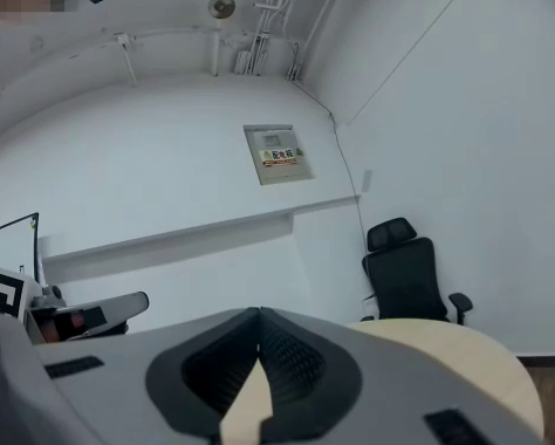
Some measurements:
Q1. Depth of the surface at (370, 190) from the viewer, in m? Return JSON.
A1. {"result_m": 1.385}

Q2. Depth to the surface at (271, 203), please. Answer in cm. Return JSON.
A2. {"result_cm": 116.3}

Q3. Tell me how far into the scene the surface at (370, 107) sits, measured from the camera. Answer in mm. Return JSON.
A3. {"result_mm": 1186}

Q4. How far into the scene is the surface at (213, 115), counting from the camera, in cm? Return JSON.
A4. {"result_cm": 123.8}

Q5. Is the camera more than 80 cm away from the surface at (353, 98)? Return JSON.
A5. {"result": true}

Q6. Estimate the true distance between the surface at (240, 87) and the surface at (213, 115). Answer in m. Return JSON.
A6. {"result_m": 0.516}

